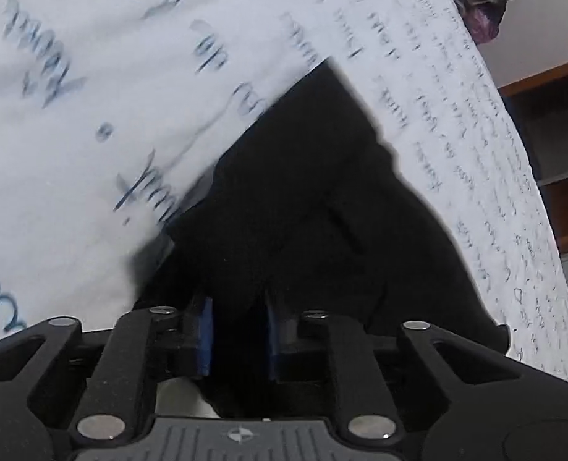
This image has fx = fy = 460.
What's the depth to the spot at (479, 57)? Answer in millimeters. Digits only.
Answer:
637
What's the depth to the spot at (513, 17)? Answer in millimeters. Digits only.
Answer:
2107
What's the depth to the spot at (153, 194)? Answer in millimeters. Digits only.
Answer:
158
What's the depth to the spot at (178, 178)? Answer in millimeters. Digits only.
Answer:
168
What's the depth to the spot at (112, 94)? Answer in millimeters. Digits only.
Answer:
151
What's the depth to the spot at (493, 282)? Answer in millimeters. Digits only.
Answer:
435
